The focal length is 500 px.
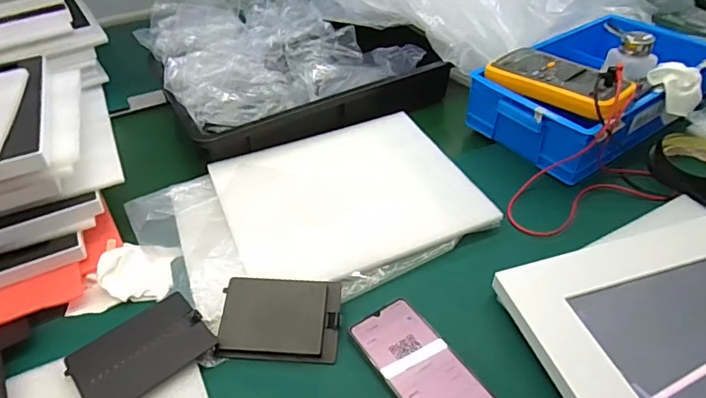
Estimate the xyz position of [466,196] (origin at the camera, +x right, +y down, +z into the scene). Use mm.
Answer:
(136, -3, 601)

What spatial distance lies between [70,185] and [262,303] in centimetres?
25.6

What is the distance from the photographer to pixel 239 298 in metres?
0.505

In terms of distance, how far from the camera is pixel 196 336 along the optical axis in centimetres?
48.2

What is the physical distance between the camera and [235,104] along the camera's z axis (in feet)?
2.239

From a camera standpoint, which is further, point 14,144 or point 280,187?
point 280,187

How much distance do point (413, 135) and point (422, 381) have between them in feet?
1.181

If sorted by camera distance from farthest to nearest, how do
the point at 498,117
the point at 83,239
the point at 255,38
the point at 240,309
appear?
1. the point at 255,38
2. the point at 498,117
3. the point at 83,239
4. the point at 240,309

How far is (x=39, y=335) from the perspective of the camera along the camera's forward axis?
489mm

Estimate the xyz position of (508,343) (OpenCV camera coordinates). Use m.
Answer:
(0.147, 0.137, 0.478)

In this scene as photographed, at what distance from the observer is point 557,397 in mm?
434

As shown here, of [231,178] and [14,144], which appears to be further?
[231,178]

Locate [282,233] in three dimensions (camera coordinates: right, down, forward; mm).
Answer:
(-83, 41, 587)

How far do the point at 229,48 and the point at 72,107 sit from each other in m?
0.251

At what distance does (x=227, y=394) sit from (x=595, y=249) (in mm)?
401

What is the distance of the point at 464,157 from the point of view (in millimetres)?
754

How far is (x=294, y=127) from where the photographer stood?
0.706m

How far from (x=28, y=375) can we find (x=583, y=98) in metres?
0.662

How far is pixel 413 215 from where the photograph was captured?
59.6cm

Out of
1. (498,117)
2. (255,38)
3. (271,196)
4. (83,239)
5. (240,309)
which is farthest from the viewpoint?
(255,38)

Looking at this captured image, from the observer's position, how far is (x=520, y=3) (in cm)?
80.0

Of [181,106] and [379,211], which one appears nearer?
[379,211]

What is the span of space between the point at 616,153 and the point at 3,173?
2.379 feet
